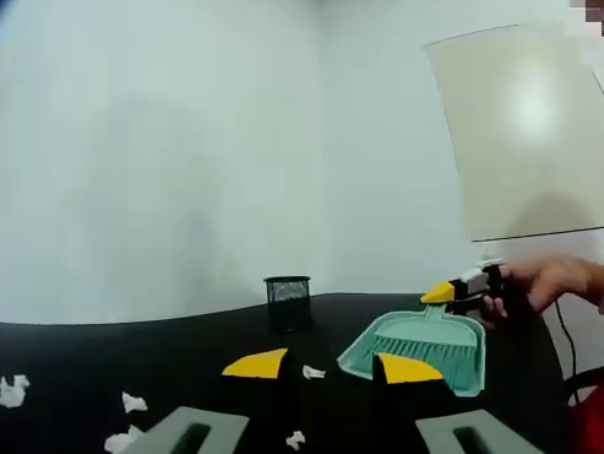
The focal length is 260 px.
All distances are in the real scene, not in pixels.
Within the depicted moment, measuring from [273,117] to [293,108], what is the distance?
0.390 ft

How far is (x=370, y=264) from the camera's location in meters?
0.855

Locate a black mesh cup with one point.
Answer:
(288, 301)

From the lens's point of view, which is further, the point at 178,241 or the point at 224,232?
the point at 224,232

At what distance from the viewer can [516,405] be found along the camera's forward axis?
0.347 feet

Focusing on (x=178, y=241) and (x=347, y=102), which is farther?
(x=347, y=102)

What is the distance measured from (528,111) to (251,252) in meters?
0.946

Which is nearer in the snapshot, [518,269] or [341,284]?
[518,269]

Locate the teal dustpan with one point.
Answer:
[417, 350]

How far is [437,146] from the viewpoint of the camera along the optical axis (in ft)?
2.304

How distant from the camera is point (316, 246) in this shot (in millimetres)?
944

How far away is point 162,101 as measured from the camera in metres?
0.568

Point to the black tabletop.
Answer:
(80, 350)

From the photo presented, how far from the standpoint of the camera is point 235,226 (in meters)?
0.717

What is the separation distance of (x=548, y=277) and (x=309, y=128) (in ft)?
3.050

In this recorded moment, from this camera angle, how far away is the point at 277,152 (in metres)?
0.848

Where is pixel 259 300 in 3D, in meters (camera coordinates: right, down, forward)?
(-0.131, 0.215, 0.743)

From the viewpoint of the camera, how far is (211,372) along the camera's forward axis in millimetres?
251

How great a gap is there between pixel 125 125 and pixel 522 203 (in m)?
1.058

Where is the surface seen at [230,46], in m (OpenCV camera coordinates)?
(-0.271, -0.631, 0.725)
